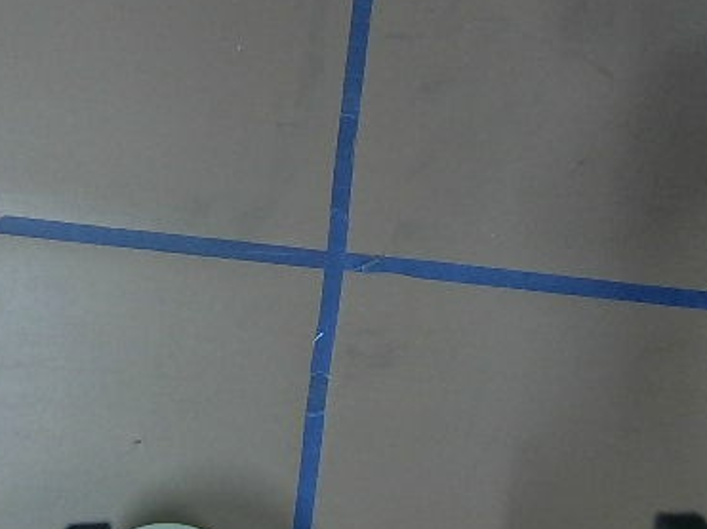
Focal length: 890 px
- depth of the surface at <311, 156>: 18.2 inches
- depth of the surface at <140, 212>: 18.1 inches
- depth of the surface at <307, 415>: 19.0 inches
- depth of the surface at <52, 252>: 18.2 inches
- depth of the surface at <286, 375>: 18.9 inches
- depth of the surface at <576, 330>: 19.1 inches
- distance from camera to the surface at <521, 404>: 19.3 inches
